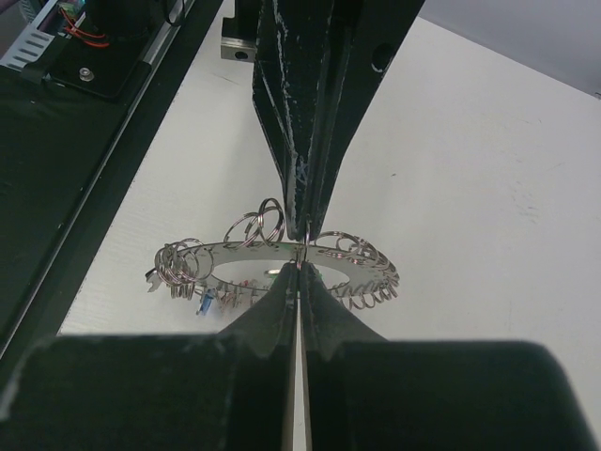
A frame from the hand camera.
Range to the point at 315,343? Answer: Depth: 7.4 centimetres.
How distant is the point at 440,237 from the point at 315,343? Answer: 39.4 centimetres or so.
What is the distance between the camera and the point at 466,185? Answer: It's roughly 46.9 centimetres from the lens.
Of the two, the point at 55,360 and the point at 238,321, which one is farther back? Answer: The point at 238,321 is the more distant one.
I'd like to know which is nearer the camera: the point at 52,61 or the point at 346,141. Answer: It's the point at 346,141.
Report the depth value at the point at 440,237. Answer: Maybe 43.3 centimetres.
I'm wondering how far the point at 55,360 is from the point at 466,185. Answer: I get 50.0 centimetres.
